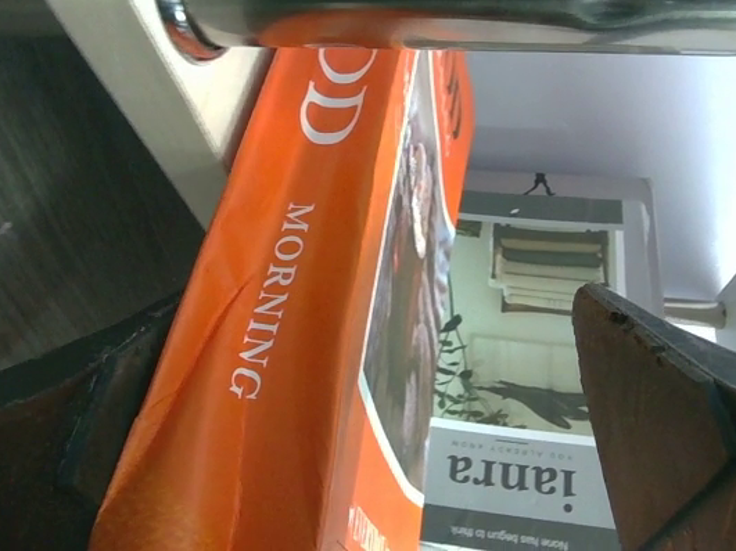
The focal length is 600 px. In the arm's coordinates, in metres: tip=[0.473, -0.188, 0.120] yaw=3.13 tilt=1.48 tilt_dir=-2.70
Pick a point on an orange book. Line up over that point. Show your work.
Orange book: pixel (272, 461)
Where the gripper would land: (27, 273)
Error right in the image ≈ -0.061 m, ignoring height (the point only appears right of the landing spot because of the viewpoint)
Error up in the image ≈ 0.005 m, ignoring height (the point only appears below the landing spot because of the viewpoint)
Image right, in the arm's axes = (cos(yaw), sin(yaw)) = (cos(3.13), sin(3.13)) = (-1.000, 0.012)
Image up, in the arm's axes = (-sin(yaw), cos(yaw)) = (-0.012, -1.000)
Move = error right × image right + error up × image up = -0.061 × (-1.000, 0.012) + 0.005 × (-0.012, -1.000) = (0.061, -0.006) m
New position = tip + move = (0.473, -0.188) + (0.061, -0.006) = (0.534, -0.194) m
Length of the move = √(0.061² + (-0.006)²) = 0.061 m
Lined up before the move (within 0.02 m)? 0.061 ≥ 0.02, so no
